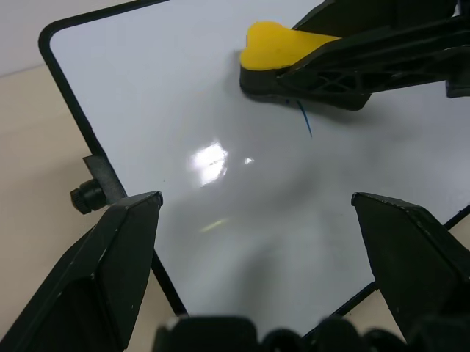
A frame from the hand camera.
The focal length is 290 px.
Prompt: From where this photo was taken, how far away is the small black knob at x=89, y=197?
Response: Around 0.13 metres.

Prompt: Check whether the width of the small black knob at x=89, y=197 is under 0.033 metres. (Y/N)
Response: Y.

